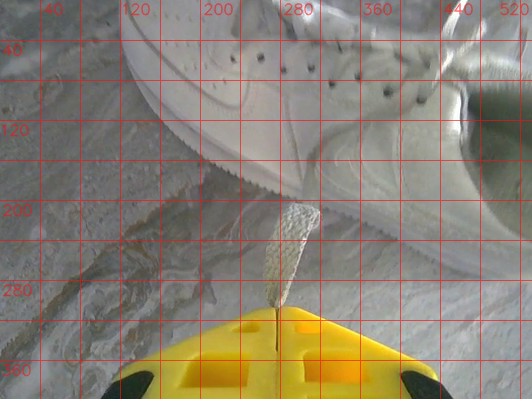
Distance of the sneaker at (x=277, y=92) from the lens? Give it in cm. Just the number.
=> 18.4
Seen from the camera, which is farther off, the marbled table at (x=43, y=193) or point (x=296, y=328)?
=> marbled table at (x=43, y=193)
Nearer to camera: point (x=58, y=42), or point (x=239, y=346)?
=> point (x=239, y=346)
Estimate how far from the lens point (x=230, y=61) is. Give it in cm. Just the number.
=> 18.7
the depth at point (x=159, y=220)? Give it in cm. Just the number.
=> 24.1
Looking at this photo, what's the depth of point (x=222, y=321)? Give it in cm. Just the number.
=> 23.2
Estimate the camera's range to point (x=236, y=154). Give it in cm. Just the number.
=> 21.4
